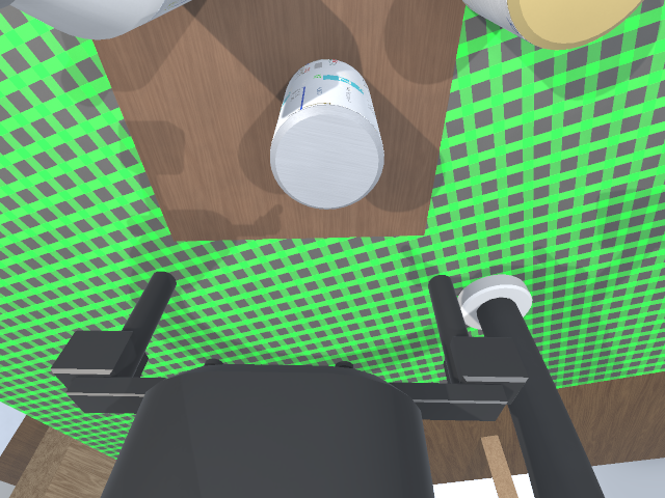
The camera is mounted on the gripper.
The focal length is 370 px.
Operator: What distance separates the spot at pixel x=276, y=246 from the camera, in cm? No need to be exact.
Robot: 42 centimetres
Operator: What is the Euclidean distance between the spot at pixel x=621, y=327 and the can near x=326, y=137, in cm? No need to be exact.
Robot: 55 centimetres
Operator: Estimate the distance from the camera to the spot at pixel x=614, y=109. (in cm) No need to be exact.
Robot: 32 centimetres
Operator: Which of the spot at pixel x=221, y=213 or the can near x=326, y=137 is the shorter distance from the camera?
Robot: The can near x=326, y=137
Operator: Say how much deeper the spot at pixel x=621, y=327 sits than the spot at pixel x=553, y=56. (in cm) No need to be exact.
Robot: 24 centimetres
